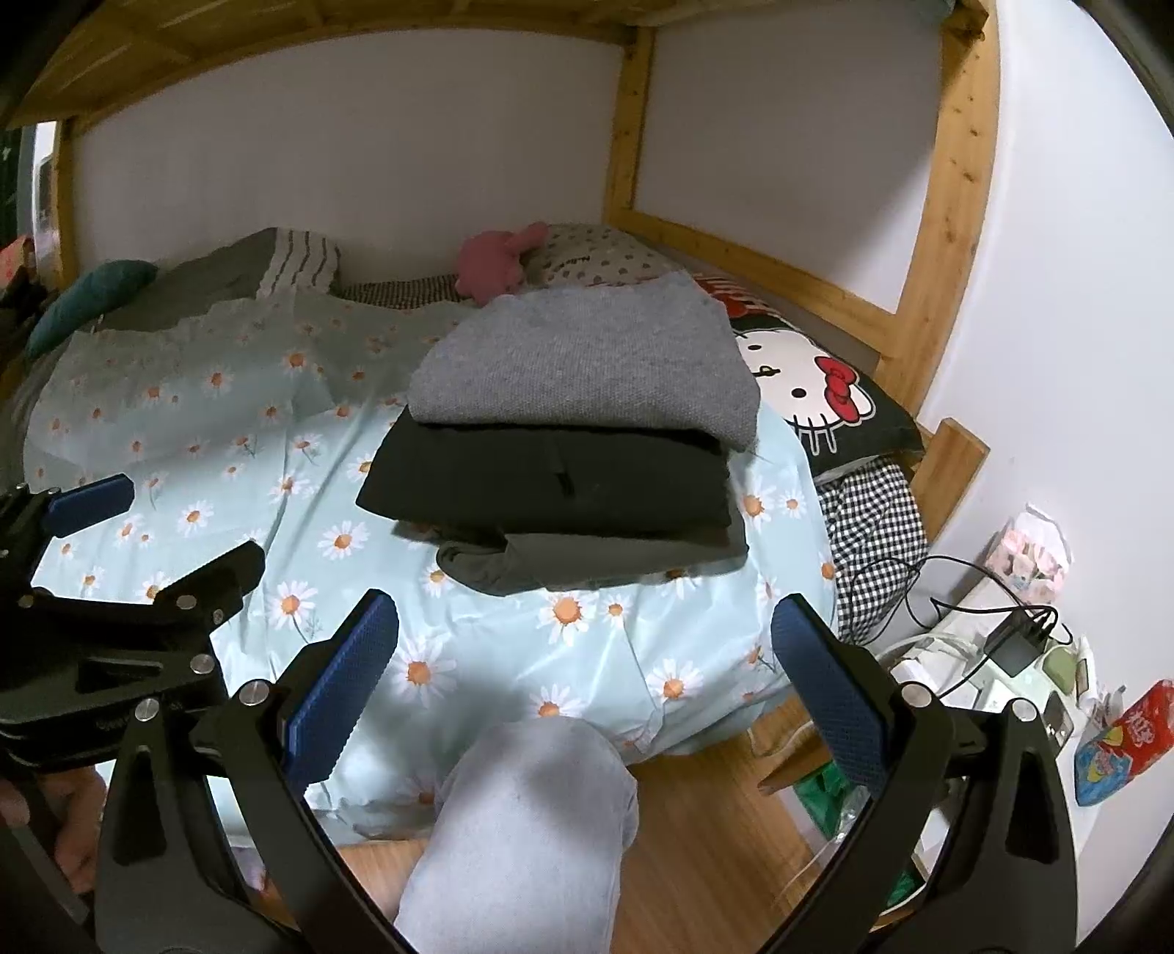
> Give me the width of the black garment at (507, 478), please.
It's about 9.7 cm across.
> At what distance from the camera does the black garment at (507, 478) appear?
Its depth is about 40.7 cm.
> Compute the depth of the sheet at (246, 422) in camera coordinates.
65.1 cm, roughly.
